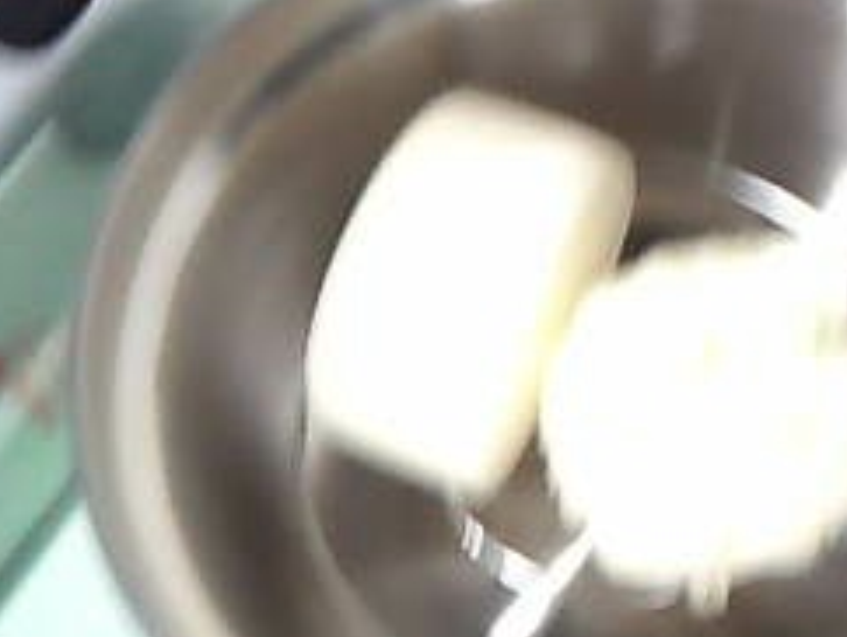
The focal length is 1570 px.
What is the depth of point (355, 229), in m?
0.240
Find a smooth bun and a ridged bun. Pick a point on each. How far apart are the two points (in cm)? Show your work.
Smooth bun: at (463, 281), depth ≈ 23.5 cm
Ridged bun: at (726, 418), depth ≈ 22.6 cm
Difference across the image ≈ 4.3 cm
Depth difference = 23.5 − 22.6 = 0.9 cm
Distance = √(difference across the image² + depth difference²) = √(4.3² + 0.9²) = 4.4 cm
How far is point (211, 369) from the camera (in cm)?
24.1
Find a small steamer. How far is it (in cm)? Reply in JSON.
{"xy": [635, 351], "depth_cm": 22.9}
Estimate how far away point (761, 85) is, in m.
0.240
